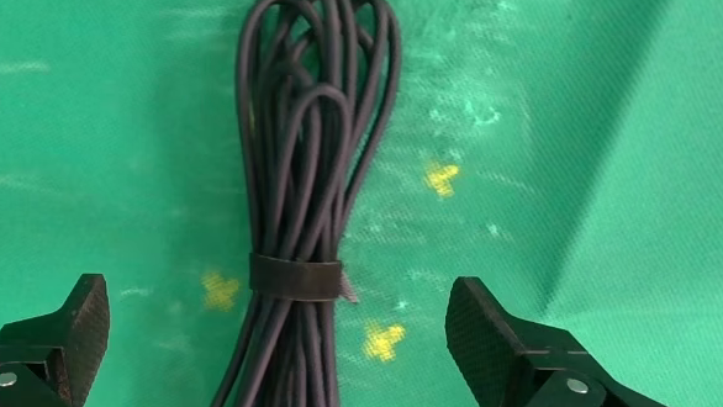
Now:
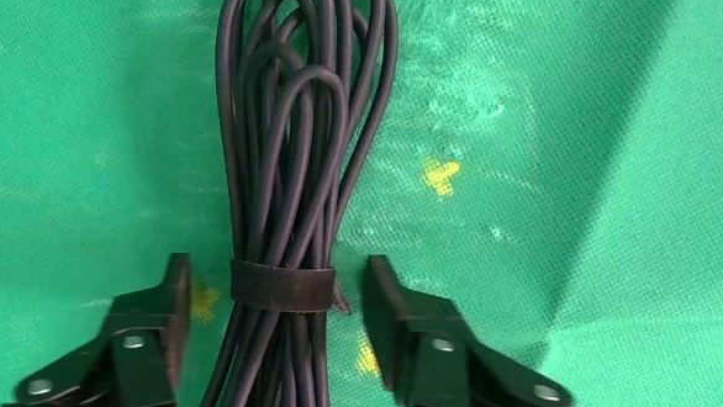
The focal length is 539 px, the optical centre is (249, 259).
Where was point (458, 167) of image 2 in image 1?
[457, 169]
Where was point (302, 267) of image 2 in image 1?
[312, 260]
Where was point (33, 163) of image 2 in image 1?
[75, 168]
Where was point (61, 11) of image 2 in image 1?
[99, 34]
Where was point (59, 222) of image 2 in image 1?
[98, 220]
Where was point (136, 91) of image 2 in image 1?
[165, 104]
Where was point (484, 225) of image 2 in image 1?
[481, 222]
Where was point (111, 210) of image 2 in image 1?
[143, 209]
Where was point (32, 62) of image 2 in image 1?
[74, 78]
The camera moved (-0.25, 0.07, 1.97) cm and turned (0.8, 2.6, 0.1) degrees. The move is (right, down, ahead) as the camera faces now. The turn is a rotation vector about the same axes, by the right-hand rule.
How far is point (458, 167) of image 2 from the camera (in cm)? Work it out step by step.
Match in image 1: (457, 169)
Lens distortion: small
Without the rotation = (457, 169) rotated by (-0.8, -2.6, -0.1) degrees = (429, 178)
Disparity in x = 429 − 458 = -29 px
Pixels from centre = 429 − 249 = 180 px
Depth = (focal length × move right − pixels from centre × move ahead) / disparity = (539 × (-0.25) − 180 × 1.97) / (-29) = (-134.75 − 354.6) / (-29) = -489.35 / (-29) = 16.9 cm
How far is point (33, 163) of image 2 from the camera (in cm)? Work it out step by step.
Match in image 1: (75, 168)
Lens distortion: small
Without the rotation = (75, 168) rotated by (-0.8, -2.6, -0.1) degrees = (48, 175)
Disparity in x = 48 − 33 = 15 px
Pixels from centre = 48 − 249 = -201 px
Depth = (focal length × move right − pixels from centre × move ahead) / disparity = (539 × (-0.25) − (-201) × 1.97) / 15 = (-134.75 − (-395.97)) / 15 = 261.22 / 15 = 17.4 cm
